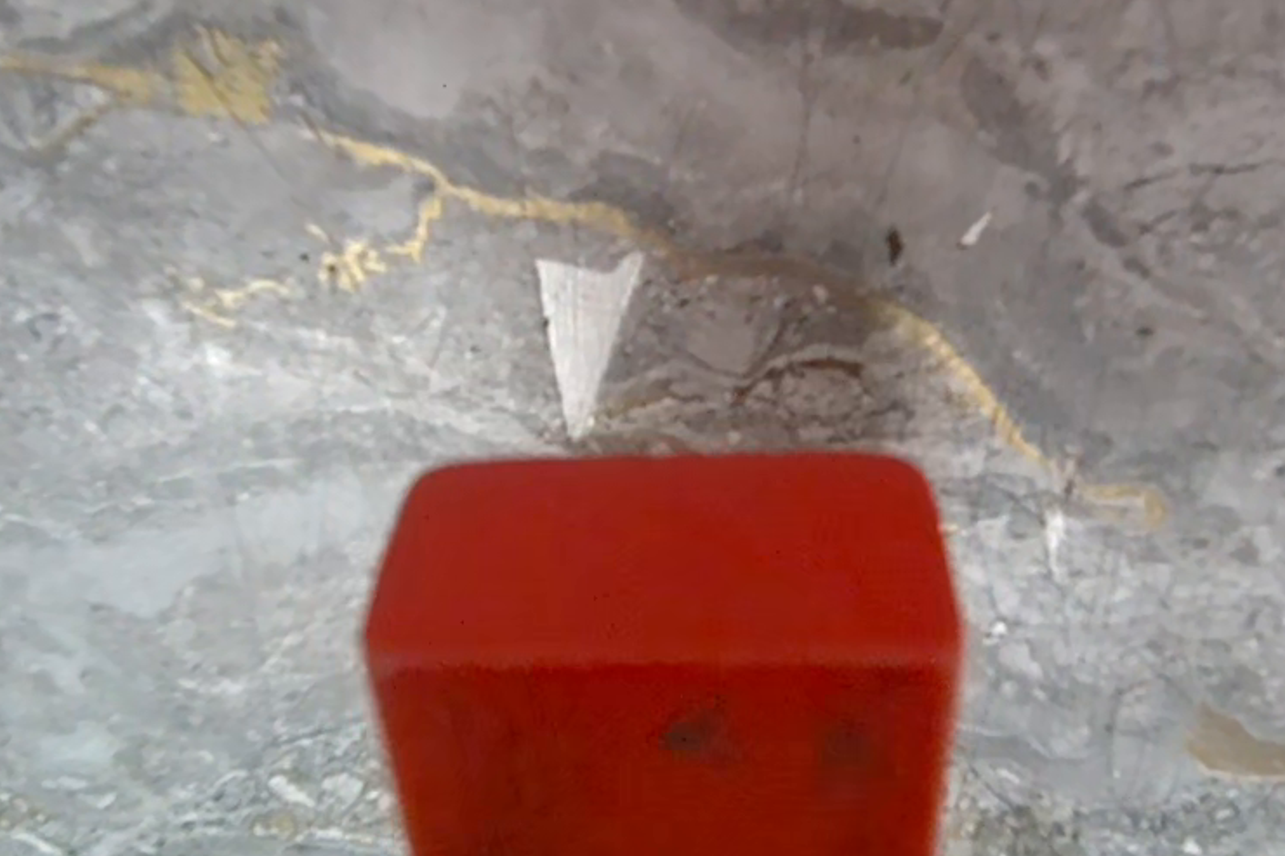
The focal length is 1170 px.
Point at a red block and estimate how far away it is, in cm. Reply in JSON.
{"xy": [657, 645], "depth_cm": 5.3}
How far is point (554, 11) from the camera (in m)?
0.096
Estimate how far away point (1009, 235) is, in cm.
10.5
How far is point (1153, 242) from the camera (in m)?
0.105
